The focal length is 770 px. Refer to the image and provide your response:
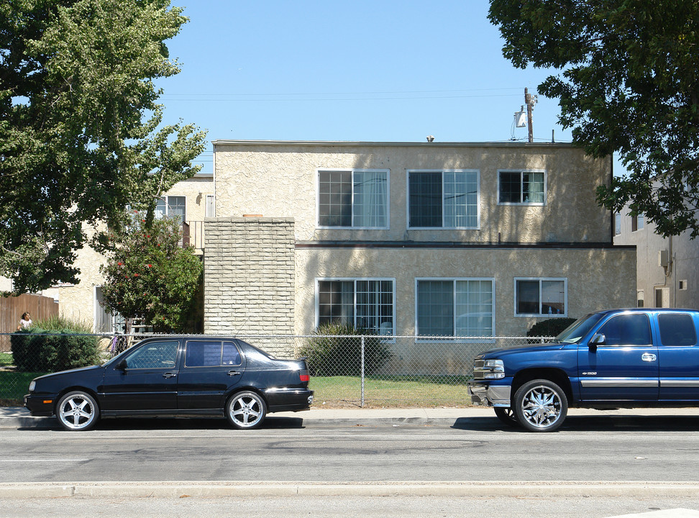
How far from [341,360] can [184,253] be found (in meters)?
6.28

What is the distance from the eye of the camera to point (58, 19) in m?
14.4

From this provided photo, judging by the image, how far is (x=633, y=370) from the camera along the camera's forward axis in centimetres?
1212

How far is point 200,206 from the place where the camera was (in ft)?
108

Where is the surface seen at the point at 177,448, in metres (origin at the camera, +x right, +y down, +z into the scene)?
(-2.36, 2.61, 10.55)

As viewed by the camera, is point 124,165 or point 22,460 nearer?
point 22,460

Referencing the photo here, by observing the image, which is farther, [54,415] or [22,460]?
[54,415]

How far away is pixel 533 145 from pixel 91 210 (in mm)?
12194

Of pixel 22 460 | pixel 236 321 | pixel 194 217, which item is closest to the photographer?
pixel 22 460

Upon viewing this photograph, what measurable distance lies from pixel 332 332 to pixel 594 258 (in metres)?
7.39

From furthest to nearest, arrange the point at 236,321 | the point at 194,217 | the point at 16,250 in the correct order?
the point at 194,217, the point at 236,321, the point at 16,250

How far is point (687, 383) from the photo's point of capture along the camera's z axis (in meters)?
12.1

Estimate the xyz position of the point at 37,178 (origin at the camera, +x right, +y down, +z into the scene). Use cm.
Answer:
(-629, -162, 1545)

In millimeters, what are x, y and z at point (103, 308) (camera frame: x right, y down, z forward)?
(-8858, 1777, 27625)

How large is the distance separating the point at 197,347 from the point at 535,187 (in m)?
12.1

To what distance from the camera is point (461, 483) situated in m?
7.73

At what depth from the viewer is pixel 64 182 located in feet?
50.4

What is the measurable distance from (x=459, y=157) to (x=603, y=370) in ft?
33.7

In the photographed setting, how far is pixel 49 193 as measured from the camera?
1582 cm

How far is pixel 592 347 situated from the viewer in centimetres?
1222

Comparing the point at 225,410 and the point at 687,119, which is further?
the point at 687,119

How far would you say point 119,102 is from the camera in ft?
46.8

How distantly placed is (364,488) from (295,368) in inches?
213
